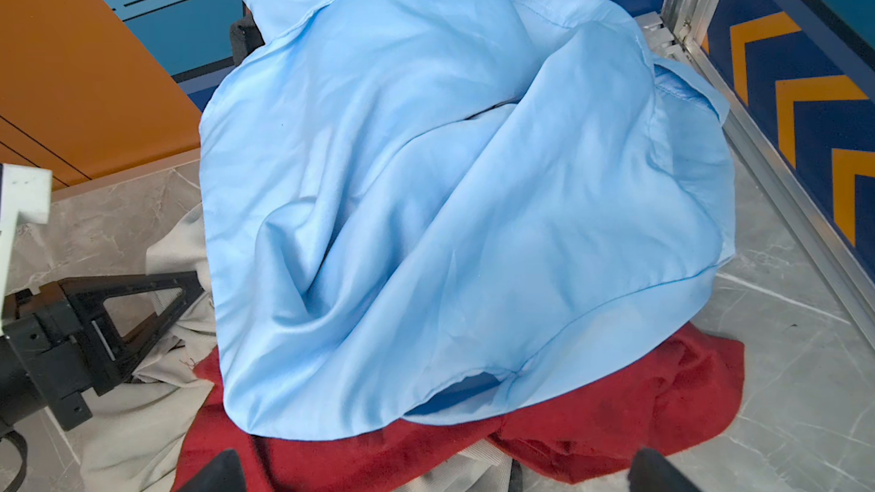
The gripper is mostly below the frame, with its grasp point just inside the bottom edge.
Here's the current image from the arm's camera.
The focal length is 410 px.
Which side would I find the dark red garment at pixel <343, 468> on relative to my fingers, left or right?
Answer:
left
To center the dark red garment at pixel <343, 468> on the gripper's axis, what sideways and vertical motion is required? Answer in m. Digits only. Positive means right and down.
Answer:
(-0.051, 0.128)
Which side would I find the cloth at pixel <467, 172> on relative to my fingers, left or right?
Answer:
right
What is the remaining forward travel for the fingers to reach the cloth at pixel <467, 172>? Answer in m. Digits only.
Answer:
0.153
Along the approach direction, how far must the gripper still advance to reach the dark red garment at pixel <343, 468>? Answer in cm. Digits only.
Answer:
9.1
